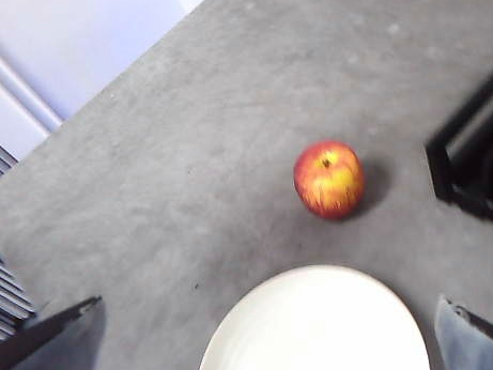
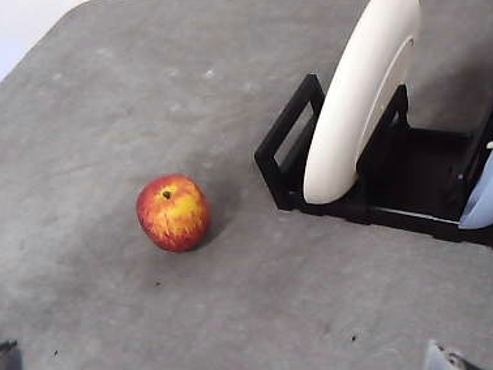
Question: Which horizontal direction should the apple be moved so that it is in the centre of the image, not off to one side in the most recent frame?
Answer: right

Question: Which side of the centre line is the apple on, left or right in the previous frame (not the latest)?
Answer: right

